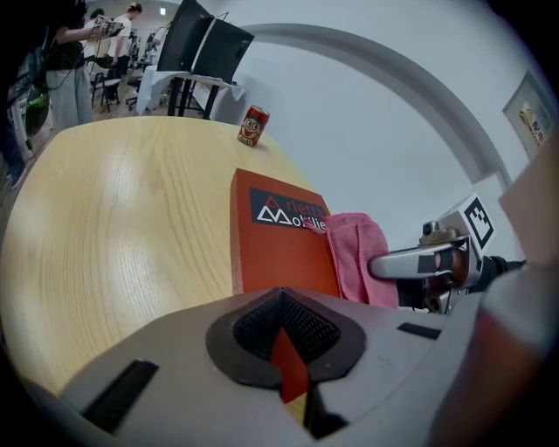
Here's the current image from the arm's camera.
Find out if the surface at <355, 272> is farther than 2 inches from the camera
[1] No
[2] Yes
2
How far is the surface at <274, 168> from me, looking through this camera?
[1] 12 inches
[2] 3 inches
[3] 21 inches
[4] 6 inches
1
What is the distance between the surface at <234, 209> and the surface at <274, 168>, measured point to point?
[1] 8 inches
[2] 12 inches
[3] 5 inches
1
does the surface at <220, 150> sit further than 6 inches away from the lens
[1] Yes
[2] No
1
